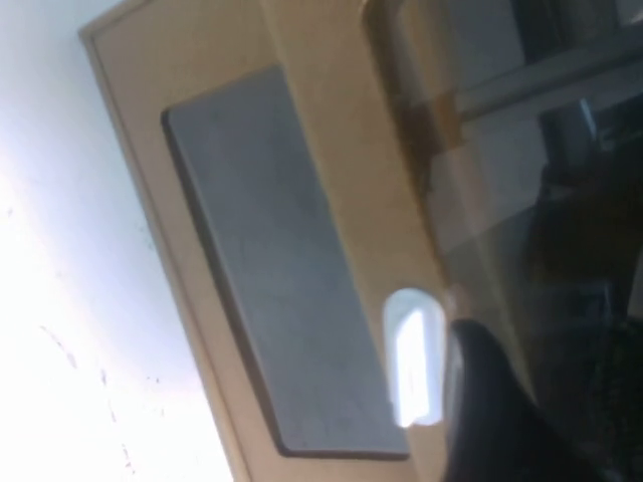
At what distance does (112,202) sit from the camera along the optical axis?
0.29 meters

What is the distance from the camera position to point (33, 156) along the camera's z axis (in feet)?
0.87

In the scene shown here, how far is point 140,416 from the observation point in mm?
282

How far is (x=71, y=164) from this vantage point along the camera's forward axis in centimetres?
27.9

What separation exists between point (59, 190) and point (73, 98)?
0.05 m

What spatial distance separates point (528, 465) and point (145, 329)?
0.822ft

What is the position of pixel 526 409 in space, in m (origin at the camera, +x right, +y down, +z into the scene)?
(0.029, 0.022, 0.082)

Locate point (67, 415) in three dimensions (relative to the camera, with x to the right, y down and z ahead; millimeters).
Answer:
(-102, 70, 254)

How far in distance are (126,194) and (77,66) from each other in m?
0.06

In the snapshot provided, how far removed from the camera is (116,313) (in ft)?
0.93

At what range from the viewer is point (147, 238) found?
1.005ft

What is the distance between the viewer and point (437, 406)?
14.4 cm

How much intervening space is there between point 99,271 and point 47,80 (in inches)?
3.52

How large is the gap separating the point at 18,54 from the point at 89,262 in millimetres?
96

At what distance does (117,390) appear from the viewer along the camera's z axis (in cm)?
27.5

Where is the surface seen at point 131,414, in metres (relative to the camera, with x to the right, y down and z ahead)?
(-0.083, 0.076, 0.279)

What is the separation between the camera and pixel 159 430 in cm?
28.9
